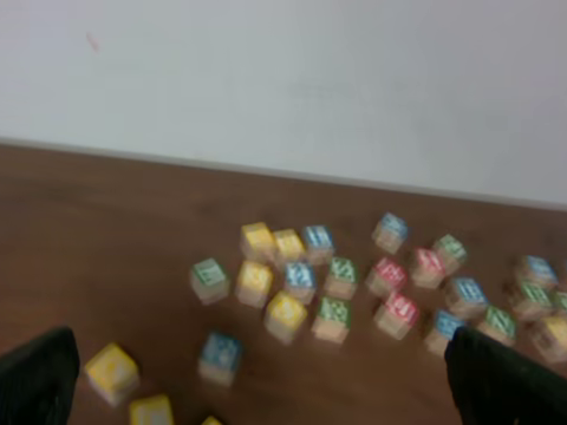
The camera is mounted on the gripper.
If this photo were printed as a transparency, would the blue-bordered wooden cube at pixel (391, 230) appear on the left or right when viewed face-down?

left

Splitting the image down the middle and listing items per half, on which half's list, right or left, does the yellow block at pixel (150, 409) not appear?

right

Which would be the incorrect pick if the instruction was 'take the one on the left in this view', the blue-bordered wooden cube at pixel (391, 230) or the yellow block at pixel (150, 409)?

the blue-bordered wooden cube

Flicking between left and right images of a stereo camera here, which would appear to jump more: the blue-bordered wooden cube at pixel (391, 230) or the yellow block at pixel (150, 409)?

the yellow block

Which would a tape measure from the camera show a smaller reading for, the yellow block at pixel (150, 409) or the blue-bordered wooden cube at pixel (391, 230)?

the yellow block

